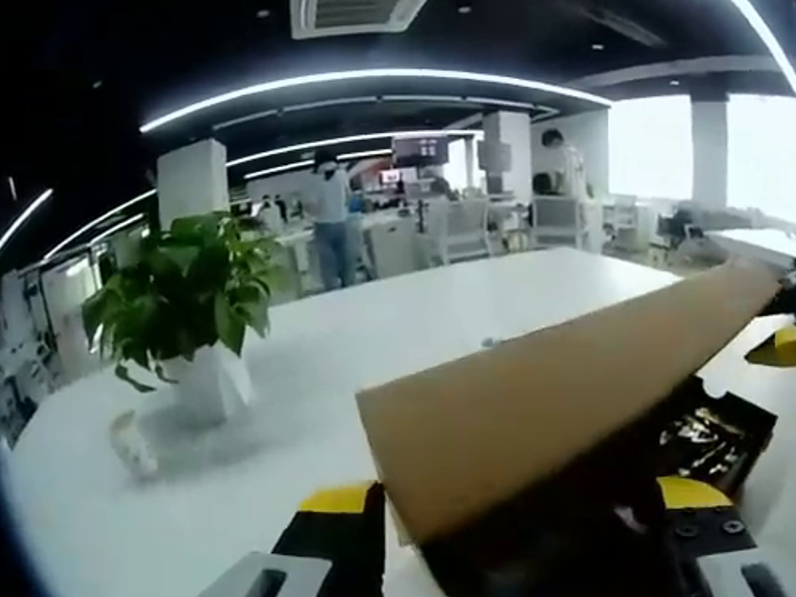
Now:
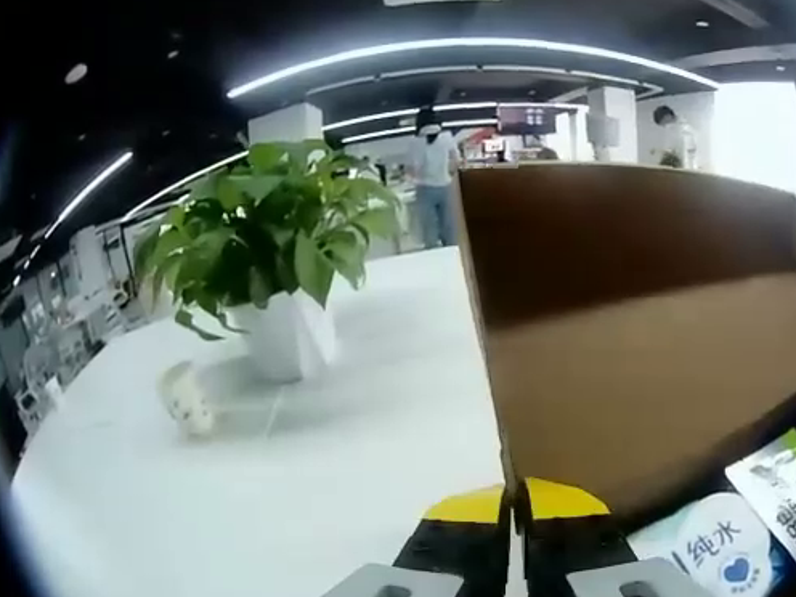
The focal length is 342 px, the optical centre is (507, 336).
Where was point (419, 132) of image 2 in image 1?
[318, 169]
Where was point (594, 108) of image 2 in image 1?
[489, 133]
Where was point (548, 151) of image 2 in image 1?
[441, 182]
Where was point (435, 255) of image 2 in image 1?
[333, 298]
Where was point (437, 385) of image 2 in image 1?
[336, 415]
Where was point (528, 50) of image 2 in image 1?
[427, 79]
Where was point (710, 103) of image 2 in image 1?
[604, 121]
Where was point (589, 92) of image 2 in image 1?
[485, 117]
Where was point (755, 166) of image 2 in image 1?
[648, 177]
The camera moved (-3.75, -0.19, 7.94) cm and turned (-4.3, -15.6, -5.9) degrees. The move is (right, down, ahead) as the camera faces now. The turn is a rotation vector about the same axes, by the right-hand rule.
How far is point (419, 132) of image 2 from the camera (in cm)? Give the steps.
Same point in image 1: (318, 169)
Lens distortion: too large to triangulate
Estimated depth ≈ 225.5 cm
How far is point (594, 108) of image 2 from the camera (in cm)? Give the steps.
Same point in image 1: (489, 133)
Lens distortion: too large to triangulate
Estimated depth ≈ 539.1 cm
